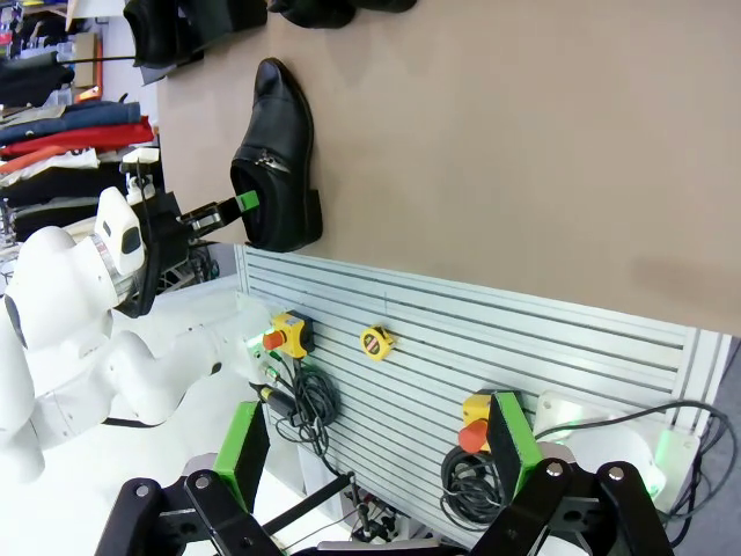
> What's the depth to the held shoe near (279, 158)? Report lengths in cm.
The depth is 50.1 cm.
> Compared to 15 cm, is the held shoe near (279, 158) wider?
Nope.
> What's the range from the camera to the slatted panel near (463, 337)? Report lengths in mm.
Roughly 627 mm.
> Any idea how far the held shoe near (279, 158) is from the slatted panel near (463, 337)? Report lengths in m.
My estimate is 0.372 m.
